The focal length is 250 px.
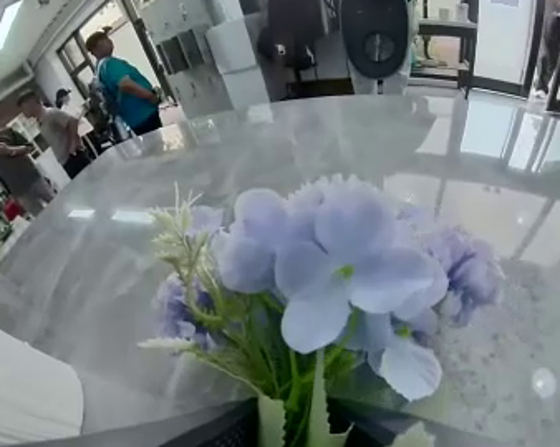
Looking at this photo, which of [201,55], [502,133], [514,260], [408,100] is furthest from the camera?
[201,55]

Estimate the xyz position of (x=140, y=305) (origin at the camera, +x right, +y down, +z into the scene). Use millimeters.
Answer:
(-115, 62, 182)

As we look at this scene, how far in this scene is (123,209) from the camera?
1.028 feet

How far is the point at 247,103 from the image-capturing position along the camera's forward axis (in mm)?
2835

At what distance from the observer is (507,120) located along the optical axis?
0.254 m

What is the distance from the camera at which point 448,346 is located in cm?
10.3

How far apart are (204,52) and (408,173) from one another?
306.0 cm

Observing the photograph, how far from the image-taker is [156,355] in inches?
5.69

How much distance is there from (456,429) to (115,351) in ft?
0.738

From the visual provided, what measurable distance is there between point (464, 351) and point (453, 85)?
3.289m

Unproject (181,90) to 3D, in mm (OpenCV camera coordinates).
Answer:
(-1251, -1739, 3062)

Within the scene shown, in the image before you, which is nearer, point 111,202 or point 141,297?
point 141,297

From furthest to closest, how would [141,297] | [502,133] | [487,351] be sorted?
1. [502,133]
2. [141,297]
3. [487,351]

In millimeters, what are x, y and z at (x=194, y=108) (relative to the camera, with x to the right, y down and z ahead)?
(-1109, -1531, 3202)

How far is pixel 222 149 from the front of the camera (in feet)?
1.135

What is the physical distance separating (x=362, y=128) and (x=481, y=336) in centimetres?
26.0

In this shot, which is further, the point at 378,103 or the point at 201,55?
the point at 201,55

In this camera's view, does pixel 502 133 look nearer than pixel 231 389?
No

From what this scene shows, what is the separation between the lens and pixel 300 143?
29.9 centimetres

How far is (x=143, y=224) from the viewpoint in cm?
26.8

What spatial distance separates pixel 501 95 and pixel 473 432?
135.33 inches

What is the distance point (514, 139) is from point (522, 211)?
0.134 m

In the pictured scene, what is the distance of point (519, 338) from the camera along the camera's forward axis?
92 mm
